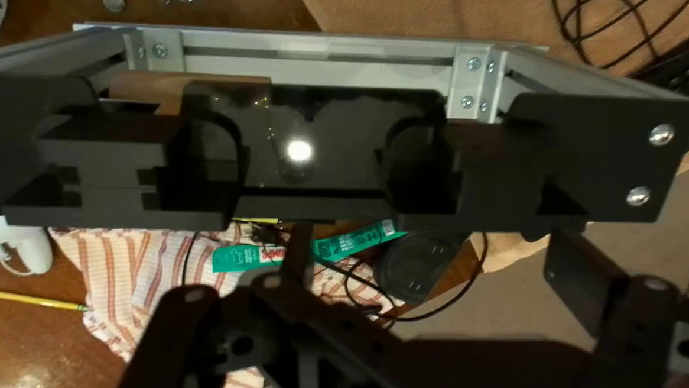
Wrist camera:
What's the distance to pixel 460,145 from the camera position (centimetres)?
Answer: About 21 cm from the camera.
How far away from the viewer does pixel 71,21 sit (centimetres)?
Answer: It's roughly 44 cm from the lens.
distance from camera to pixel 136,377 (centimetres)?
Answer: It's about 8 cm away.
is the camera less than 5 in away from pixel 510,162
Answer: no
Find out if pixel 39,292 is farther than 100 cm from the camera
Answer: no
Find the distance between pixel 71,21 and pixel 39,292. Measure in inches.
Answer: Close to 14 in.
